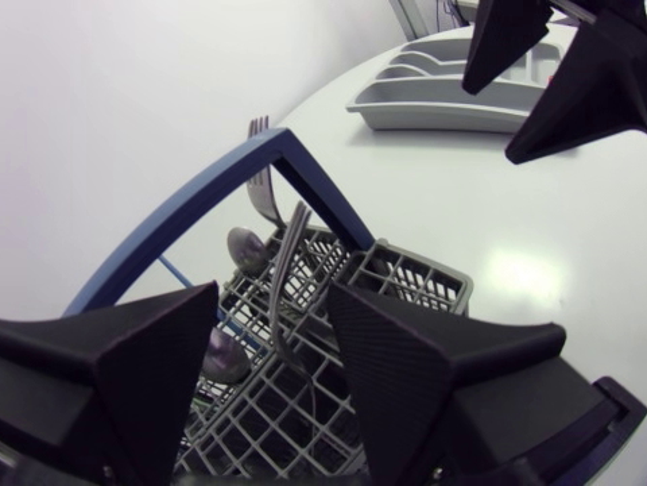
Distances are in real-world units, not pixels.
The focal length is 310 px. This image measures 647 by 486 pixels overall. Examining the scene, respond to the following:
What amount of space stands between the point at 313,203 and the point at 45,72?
2.041 ft

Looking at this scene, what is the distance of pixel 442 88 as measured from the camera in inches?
16.07

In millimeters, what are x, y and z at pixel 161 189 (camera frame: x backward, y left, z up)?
(-577, 343, 111)

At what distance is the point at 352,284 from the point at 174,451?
118mm

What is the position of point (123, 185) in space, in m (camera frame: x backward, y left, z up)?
(-0.516, 0.403, 0.113)

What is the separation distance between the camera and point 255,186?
16.0 cm

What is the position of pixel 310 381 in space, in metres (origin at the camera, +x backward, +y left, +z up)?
(-0.137, 0.004, -0.066)

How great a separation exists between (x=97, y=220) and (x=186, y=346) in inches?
23.43

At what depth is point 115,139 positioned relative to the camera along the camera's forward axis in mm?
479

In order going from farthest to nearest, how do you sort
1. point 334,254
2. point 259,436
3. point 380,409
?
point 334,254
point 259,436
point 380,409

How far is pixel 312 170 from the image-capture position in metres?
0.130

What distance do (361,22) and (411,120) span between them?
716 millimetres

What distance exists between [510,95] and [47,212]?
0.823 metres

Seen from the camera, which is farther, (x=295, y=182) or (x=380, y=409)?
(x=295, y=182)

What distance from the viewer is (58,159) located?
1.328 ft

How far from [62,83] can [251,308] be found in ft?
1.927

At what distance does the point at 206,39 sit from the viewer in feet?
1.788

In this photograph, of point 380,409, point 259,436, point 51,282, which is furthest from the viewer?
point 51,282

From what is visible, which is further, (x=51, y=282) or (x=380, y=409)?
(x=51, y=282)

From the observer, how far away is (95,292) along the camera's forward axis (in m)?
0.080

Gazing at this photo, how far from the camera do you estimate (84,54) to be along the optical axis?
0.374m

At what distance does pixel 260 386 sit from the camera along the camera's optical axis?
0.145 meters

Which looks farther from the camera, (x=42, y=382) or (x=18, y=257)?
(x=18, y=257)
